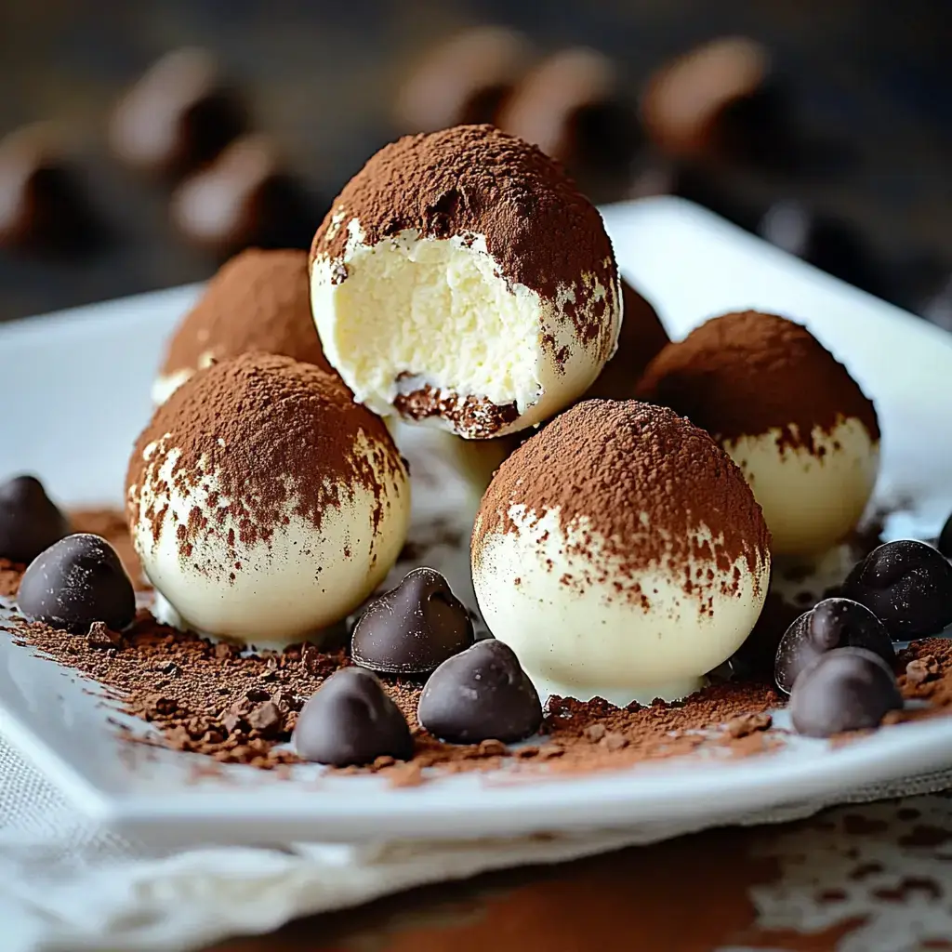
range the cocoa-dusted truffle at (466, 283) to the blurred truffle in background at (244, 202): 15.2 cm.
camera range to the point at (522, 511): 20.3 cm.
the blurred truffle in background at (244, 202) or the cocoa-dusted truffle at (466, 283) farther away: The blurred truffle in background.
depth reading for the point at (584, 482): 20.1 cm.
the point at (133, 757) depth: 18.7 cm.
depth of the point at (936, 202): 40.3 cm.
